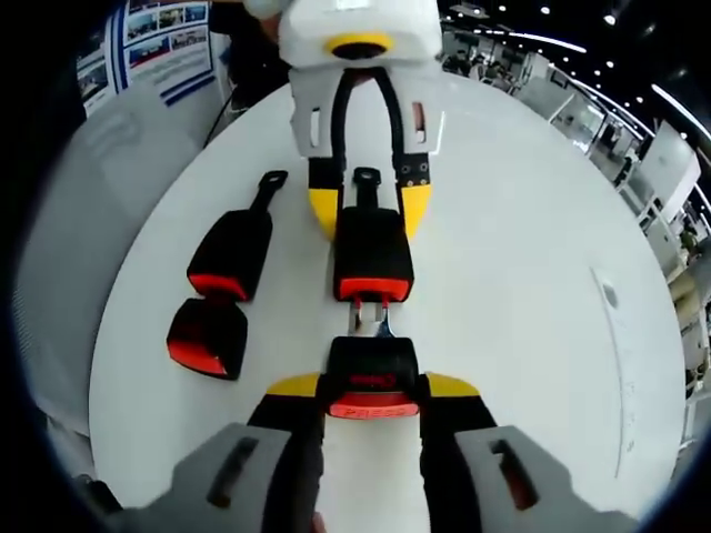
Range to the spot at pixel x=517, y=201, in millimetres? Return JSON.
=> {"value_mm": 252}
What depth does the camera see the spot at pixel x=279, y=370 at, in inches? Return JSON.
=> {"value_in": 5.3}
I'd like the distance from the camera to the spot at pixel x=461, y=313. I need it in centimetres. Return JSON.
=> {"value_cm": 16.4}
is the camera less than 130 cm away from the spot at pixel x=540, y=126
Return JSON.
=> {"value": true}
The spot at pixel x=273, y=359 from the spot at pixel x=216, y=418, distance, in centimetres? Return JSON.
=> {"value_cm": 6.2}
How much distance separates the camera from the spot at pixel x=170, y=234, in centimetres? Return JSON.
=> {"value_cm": 18.7}
